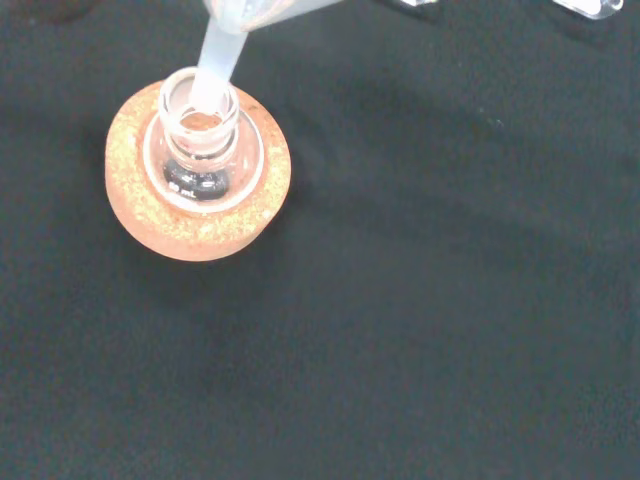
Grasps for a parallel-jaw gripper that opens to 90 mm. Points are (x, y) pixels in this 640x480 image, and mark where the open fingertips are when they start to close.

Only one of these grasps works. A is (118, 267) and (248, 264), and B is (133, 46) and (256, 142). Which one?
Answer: B

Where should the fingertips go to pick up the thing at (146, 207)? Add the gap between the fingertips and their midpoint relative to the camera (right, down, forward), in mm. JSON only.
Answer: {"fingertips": [[124, 82], [287, 99]], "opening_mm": 55, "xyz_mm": [-39, -52, 211]}

